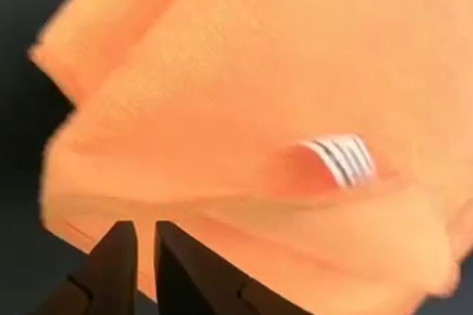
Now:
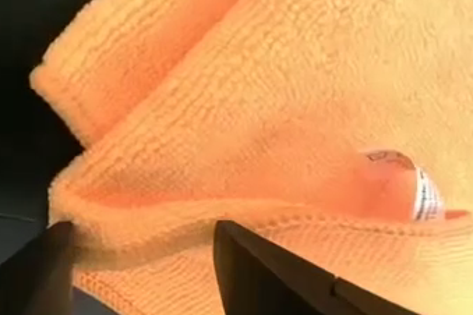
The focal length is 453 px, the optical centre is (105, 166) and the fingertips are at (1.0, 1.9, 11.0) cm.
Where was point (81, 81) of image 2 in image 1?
[70, 55]
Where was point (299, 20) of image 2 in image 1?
[231, 0]
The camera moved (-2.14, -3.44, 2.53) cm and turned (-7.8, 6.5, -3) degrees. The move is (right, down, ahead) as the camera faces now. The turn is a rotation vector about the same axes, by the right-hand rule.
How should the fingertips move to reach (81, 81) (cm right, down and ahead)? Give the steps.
Same point in image 1: (70, 55)
Lens distortion: small
Without the rotation = (70, 55) rotated by (7.8, -6.5, 3) degrees = (23, -19)
Shift in y = -19 - 81 = -100 px
Pixels from centre = -19 - 166 = -185 px
Depth = (focal length * move down - pixels from centre * move ahead) / shift = (453 * (-3.44) - (-185) * 2.53) / (-100) = (-1558.32 - (-468.05)) / (-100) = -1090.27 / (-100) = 10.9 cm
Right of the camera = (x - centre x) * depth / focal length = (81 - 105) * 10.9 / 453 = -0.6 cm
Down from the camera = (y - centre y) * depth / focal length = (81 - 166) * 10.9 / 453 = -2.0 cm
Offset = (right, down, depth) - fingertips = (-0.6, -2.0, 10.9) - (1.0, 1.9, 11.0) = (-1.6, -3.9, -0.1) cm
Between the fingers? no
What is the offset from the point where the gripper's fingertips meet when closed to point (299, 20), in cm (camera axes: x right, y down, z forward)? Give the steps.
Same point in image 1: (231, 0)
Lens distortion: small
Without the rotation = (231, 0) rotated by (7.8, -6.5, 3) degrees = (193, -63)
Shift in x = 193 - 299 = -106 px
Pixels from centre = 193 - 105 = 88 px
Depth = (focal length * move right - pixels from centre * move ahead) / shift = (453 * (-2.14) - 88 * 2.53) / (-106) = (-969.42 - 222.64) / (-106) = -1192.06 / (-106) = 11.2 cm
Right of the camera = (x - centre x) * depth / focal length = (299 - 105) * 11.2 / 453 = 4.8 cm
Down from the camera = (y - centre y) * depth / focal length = (20 - 166) * 11.2 / 453 = -3.6 cm
Offset = (right, down, depth) - fingertips = (4.8, -3.6, 11.2) - (1.0, 1.9, 11.0) = (3.8, -5.5, 0.2) cm
Between the fingers? no
